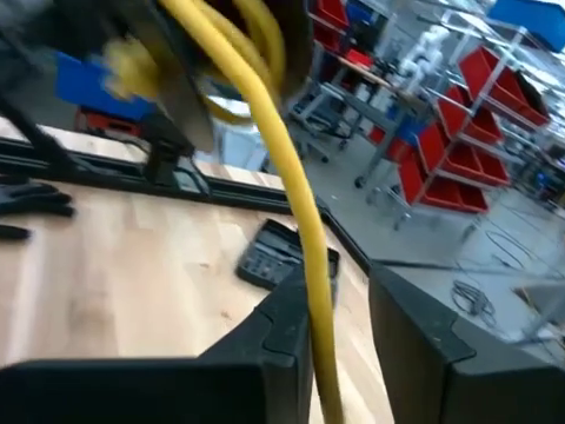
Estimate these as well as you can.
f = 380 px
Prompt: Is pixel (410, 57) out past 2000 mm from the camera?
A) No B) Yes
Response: B) Yes

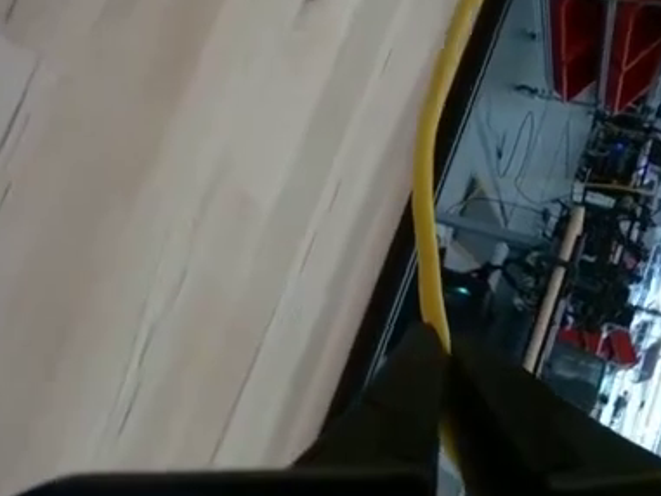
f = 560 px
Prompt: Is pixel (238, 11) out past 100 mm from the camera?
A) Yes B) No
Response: A) Yes

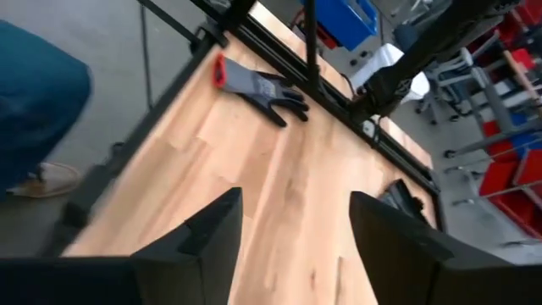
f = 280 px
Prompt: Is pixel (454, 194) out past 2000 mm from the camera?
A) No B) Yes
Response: B) Yes

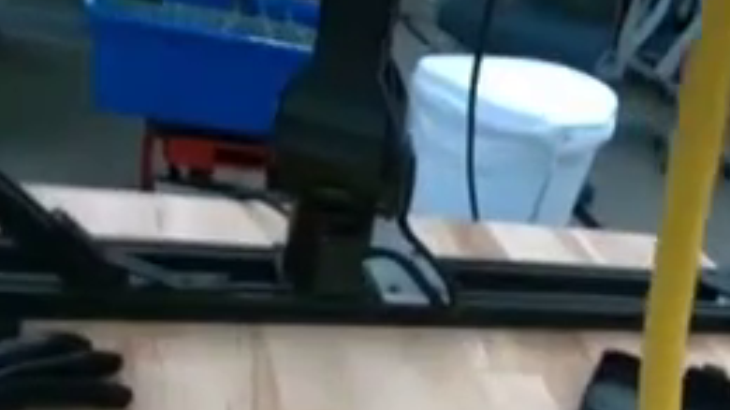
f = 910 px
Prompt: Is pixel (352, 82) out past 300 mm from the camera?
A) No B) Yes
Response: B) Yes

